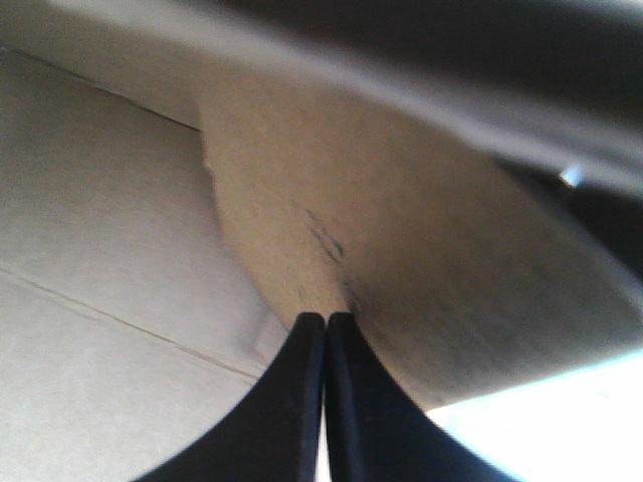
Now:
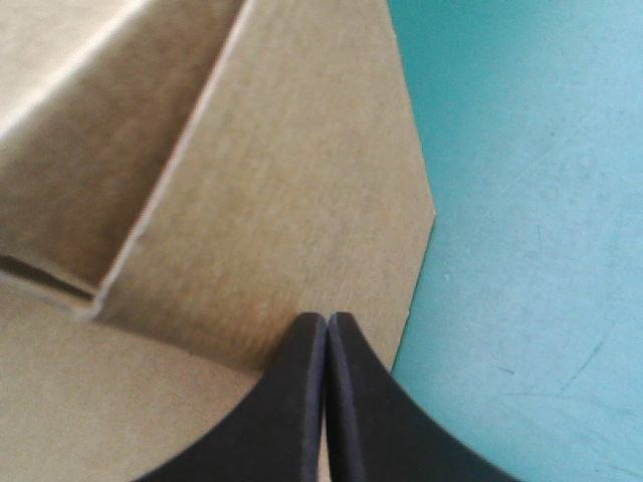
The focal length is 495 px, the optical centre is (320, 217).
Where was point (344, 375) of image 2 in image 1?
on the gripper
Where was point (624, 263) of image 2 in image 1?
out of view
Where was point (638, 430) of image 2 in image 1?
out of view
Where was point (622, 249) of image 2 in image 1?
out of view
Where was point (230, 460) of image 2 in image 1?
on the gripper
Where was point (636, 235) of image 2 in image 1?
out of view
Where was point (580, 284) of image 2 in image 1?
out of view
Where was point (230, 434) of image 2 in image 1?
on the gripper
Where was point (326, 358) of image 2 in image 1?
on the gripper
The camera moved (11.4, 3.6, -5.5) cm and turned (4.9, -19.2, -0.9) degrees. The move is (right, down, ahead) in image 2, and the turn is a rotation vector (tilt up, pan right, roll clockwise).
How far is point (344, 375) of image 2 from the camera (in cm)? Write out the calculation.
Match in image 1: it moves with the camera, so can't triangulate
Depth ≈ 8.9 cm
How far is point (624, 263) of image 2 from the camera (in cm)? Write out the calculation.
Match in image 1: out of view, so can't triangulate
Depth ≈ 22.0 cm
